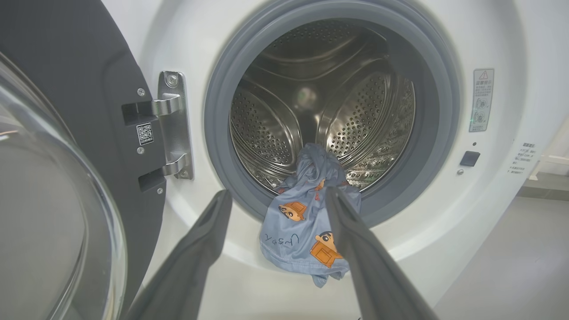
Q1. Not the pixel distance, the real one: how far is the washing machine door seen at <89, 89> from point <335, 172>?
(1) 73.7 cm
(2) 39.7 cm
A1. (2)

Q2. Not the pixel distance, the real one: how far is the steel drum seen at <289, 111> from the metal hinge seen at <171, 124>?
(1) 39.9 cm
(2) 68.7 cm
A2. (1)

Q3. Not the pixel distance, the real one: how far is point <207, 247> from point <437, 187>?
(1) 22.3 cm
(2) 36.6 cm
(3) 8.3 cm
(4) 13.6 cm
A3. (2)

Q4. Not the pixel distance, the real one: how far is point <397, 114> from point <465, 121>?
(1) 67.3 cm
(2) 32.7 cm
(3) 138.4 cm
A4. (2)

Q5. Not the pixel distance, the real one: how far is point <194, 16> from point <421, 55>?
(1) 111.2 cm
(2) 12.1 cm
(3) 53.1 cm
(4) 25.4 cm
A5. (4)

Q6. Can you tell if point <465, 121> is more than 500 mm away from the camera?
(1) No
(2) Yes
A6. (1)

